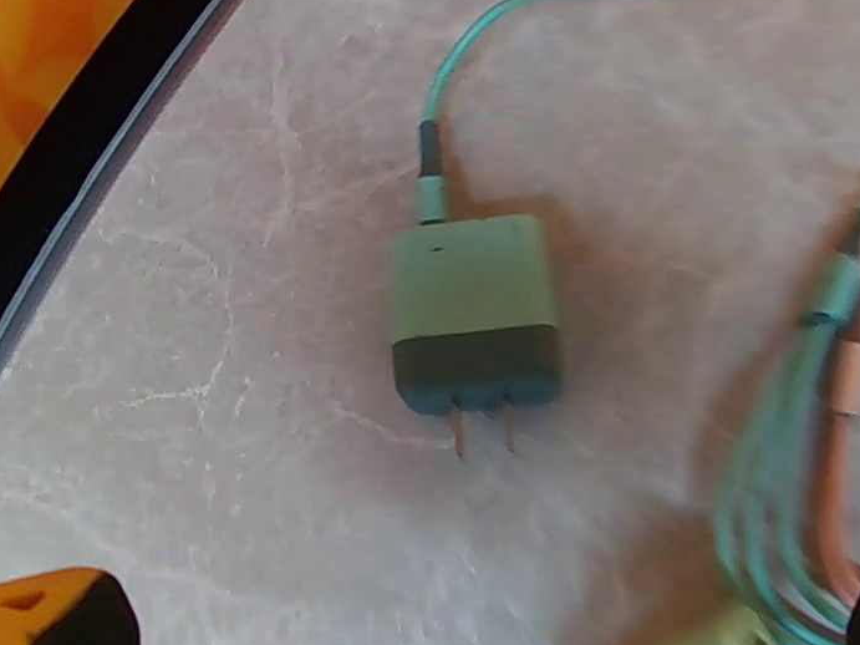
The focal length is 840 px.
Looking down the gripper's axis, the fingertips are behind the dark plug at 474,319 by eleven centimetres.
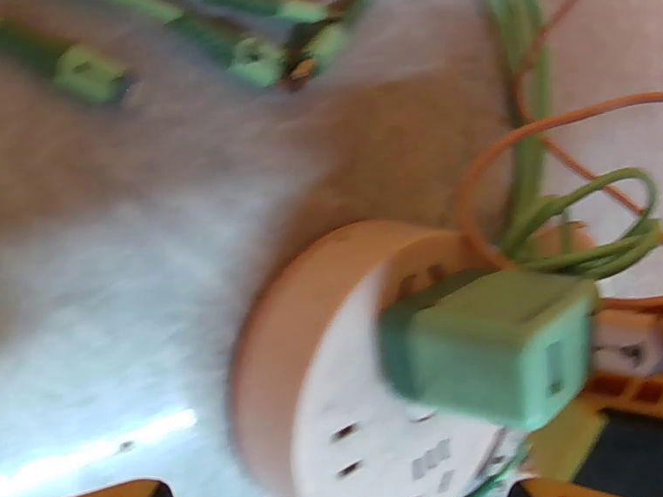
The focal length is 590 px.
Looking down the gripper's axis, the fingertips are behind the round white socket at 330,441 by four centimetres.
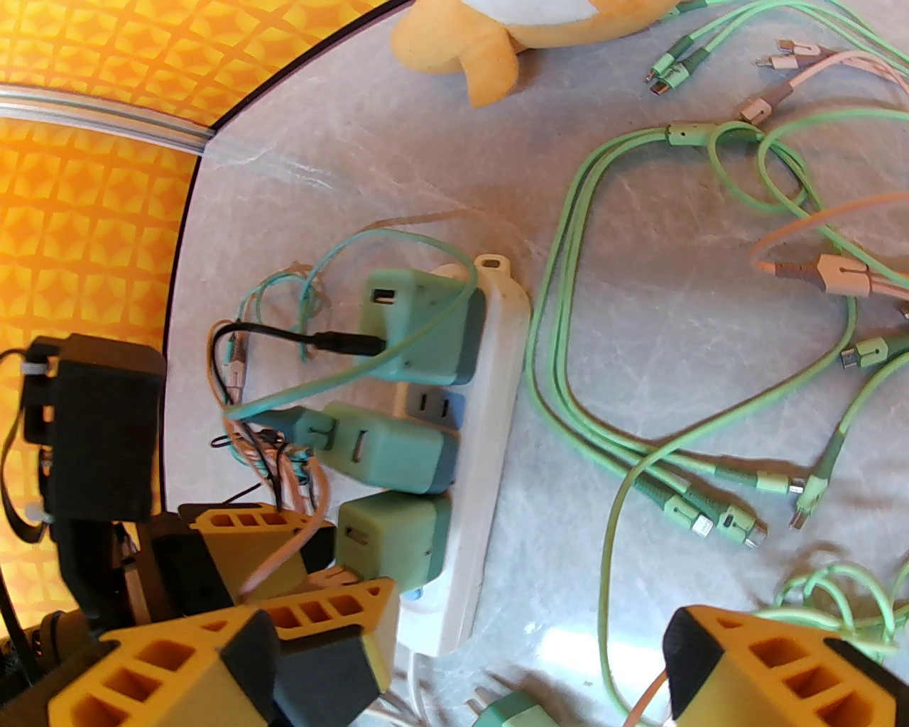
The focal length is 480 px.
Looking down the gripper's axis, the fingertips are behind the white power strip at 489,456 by eleven centimetres.
